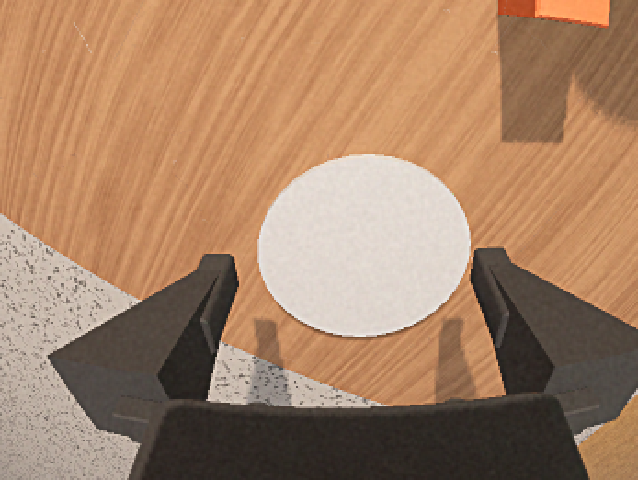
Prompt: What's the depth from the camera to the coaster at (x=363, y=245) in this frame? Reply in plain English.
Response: 6.3 inches.

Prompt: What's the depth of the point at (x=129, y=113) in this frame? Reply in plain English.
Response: 5.4 inches.

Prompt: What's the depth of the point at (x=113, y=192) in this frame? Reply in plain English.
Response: 6.1 inches.

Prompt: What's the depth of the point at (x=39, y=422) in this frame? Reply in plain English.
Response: 10.8 inches.

